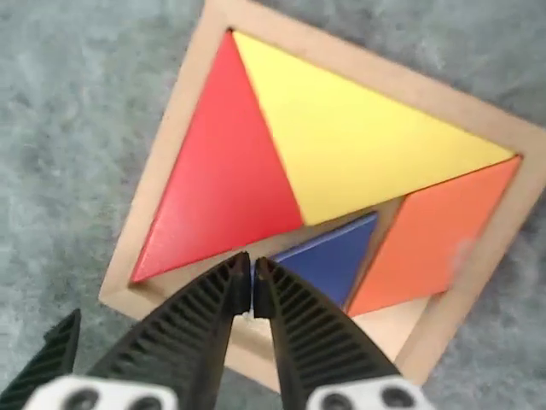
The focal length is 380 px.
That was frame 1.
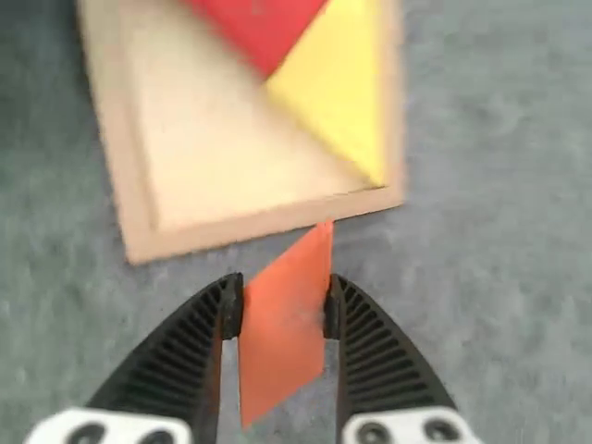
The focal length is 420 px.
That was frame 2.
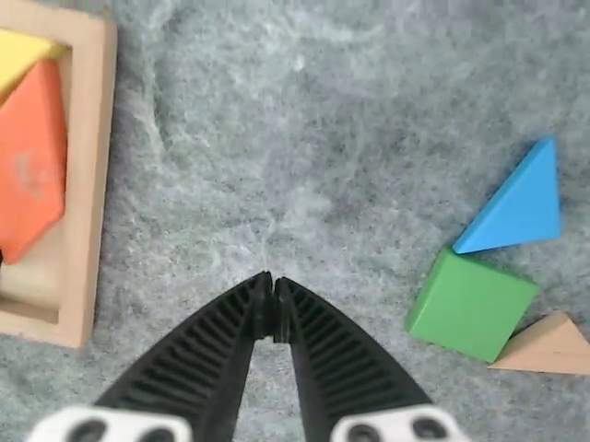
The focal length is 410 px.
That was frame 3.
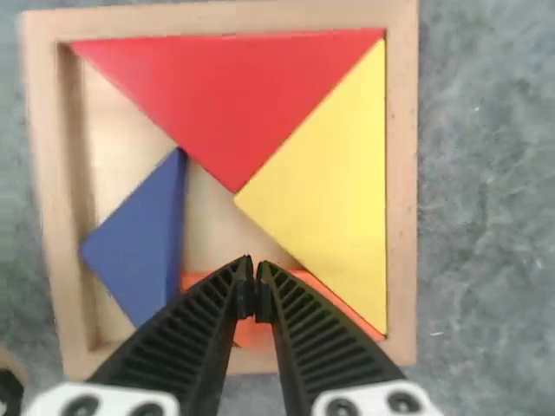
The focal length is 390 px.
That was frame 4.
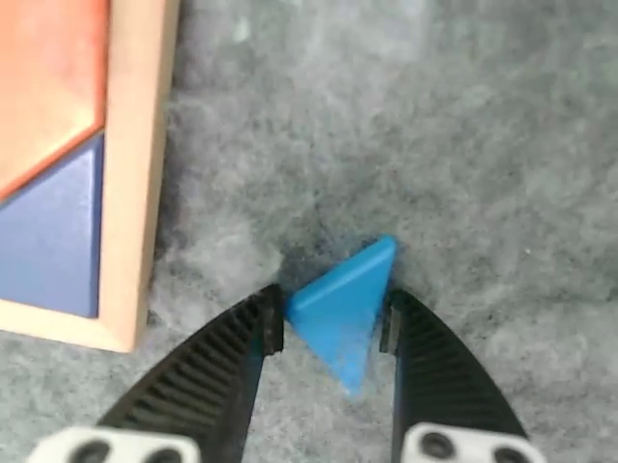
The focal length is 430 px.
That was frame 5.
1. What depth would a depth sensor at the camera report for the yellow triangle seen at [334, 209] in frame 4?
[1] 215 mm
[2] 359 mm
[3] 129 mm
[3] 129 mm
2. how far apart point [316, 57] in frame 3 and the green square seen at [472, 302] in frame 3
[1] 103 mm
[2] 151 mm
[1] 103 mm
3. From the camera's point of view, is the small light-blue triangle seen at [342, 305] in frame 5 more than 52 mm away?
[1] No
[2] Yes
[2] Yes
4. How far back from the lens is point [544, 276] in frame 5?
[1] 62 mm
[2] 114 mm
[2] 114 mm
